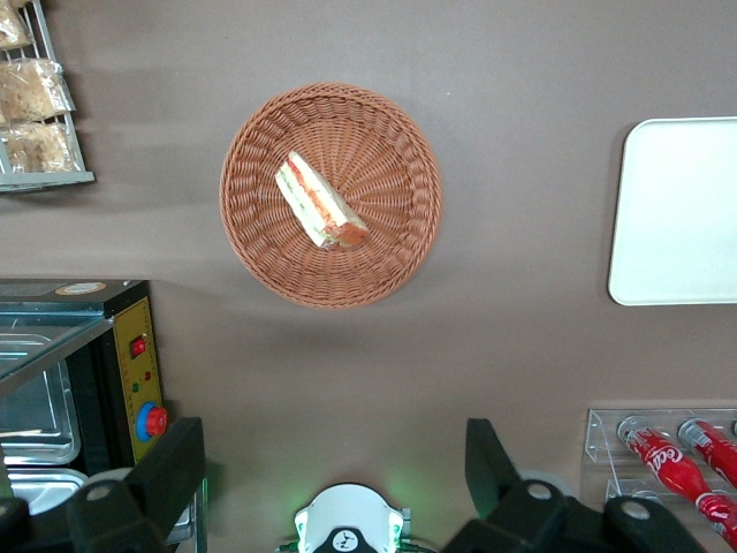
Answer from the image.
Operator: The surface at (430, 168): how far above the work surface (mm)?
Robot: Its height is 56 mm.
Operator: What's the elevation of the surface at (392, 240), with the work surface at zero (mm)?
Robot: Its height is 17 mm.
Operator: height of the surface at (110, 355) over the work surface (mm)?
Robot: It's 118 mm up.
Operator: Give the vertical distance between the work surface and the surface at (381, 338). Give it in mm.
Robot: It's 0 mm up.
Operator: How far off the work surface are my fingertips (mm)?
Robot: The tips are 503 mm up.
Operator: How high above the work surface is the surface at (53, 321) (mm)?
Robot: It's 127 mm up.
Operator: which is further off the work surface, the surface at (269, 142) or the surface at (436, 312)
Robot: The surface at (269, 142) is higher.
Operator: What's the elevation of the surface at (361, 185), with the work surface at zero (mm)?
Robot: It's 16 mm up.
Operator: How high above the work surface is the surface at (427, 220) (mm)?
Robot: Its height is 47 mm.
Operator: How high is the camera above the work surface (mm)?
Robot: It's 647 mm up.
